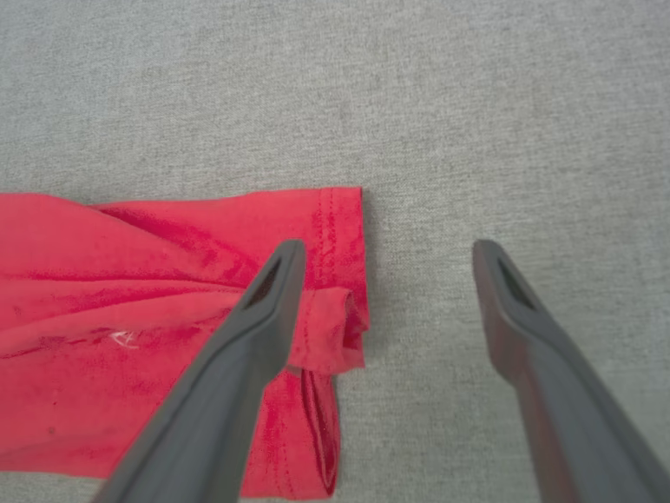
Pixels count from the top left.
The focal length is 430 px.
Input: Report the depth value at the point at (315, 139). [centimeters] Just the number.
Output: 19.2
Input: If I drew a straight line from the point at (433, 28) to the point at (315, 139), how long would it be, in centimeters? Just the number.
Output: 7.5
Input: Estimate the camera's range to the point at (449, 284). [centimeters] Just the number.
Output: 16.6
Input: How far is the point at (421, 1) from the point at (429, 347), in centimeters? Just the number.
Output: 15.8
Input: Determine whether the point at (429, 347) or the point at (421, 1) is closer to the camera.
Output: point at (429, 347)
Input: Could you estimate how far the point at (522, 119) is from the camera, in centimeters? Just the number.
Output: 16.7
